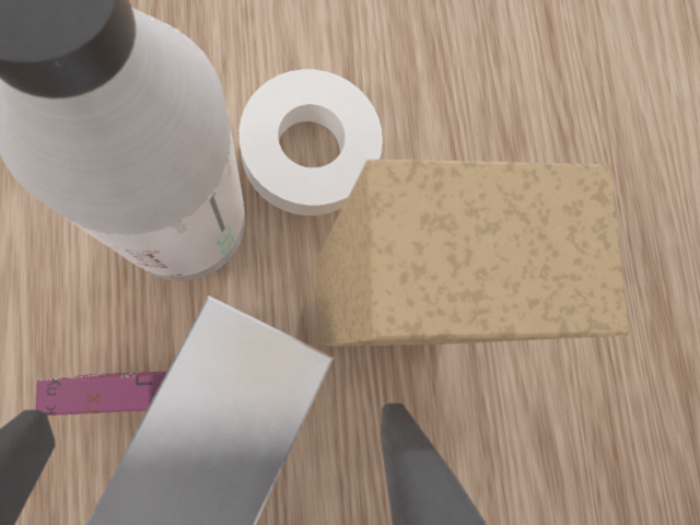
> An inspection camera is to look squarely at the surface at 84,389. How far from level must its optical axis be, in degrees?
90°
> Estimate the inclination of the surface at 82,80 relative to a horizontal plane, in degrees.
90°
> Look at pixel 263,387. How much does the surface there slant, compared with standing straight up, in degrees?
90°
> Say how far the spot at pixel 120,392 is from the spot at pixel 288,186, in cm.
11.3 centimetres
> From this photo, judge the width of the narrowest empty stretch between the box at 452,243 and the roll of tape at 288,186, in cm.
2.2 centimetres
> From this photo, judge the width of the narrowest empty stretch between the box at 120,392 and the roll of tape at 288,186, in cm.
9.0 centimetres
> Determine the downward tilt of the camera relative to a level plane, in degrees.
77°
